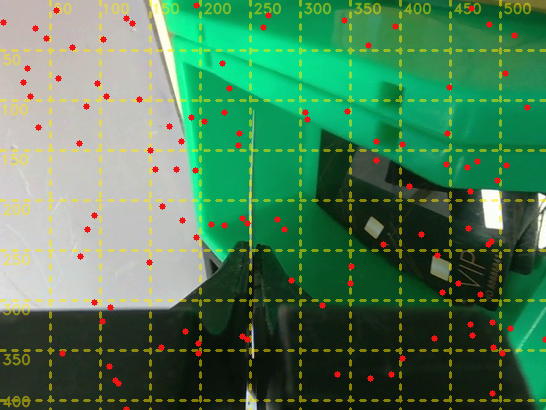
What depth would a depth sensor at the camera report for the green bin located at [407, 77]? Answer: Approx. 78 millimetres
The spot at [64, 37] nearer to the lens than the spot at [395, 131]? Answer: No
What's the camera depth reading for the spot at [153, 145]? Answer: Approx. 484 millimetres
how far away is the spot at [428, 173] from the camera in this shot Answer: Approx. 83 millimetres
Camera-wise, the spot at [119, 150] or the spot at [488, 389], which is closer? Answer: The spot at [488, 389]
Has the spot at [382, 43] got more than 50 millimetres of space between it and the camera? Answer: Yes
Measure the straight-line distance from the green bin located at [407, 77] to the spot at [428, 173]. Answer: Approx. 21 millimetres
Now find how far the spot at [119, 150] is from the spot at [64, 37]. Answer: Approx. 139 millimetres
